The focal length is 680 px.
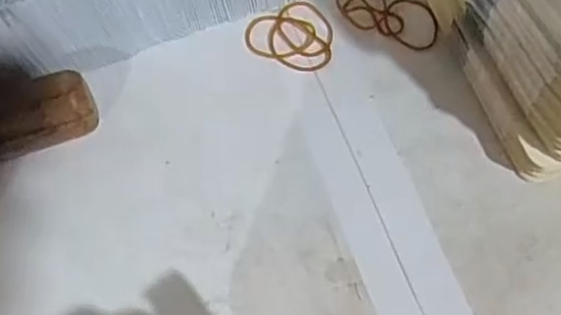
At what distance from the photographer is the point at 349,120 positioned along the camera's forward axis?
0.39 m

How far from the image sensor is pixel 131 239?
37.4cm

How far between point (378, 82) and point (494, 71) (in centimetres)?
6.8

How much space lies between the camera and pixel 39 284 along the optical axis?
0.36 meters

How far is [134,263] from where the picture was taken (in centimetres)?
37.1

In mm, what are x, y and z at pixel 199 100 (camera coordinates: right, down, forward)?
(-47, -34, 406)

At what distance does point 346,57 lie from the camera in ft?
1.34

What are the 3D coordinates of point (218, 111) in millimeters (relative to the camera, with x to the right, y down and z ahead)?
(-36, -27, 402)

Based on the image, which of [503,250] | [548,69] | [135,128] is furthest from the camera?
[135,128]

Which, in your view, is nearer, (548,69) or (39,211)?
(548,69)

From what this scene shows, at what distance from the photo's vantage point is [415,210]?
37.0 centimetres

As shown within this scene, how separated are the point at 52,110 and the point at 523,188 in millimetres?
260

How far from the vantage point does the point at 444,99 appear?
398mm

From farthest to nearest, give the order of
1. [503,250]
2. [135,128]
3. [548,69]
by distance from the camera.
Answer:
[135,128] → [503,250] → [548,69]

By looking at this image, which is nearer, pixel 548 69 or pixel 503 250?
pixel 548 69

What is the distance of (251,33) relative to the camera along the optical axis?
0.42m

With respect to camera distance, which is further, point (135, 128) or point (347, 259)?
point (135, 128)

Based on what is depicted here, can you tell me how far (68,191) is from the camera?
38.0 cm

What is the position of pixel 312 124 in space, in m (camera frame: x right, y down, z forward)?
(0.019, -0.019, 0.392)

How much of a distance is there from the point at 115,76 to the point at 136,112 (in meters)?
0.03

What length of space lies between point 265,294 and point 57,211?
12.1cm

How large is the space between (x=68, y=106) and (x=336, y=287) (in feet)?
0.56

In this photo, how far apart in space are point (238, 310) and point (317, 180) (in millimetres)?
83
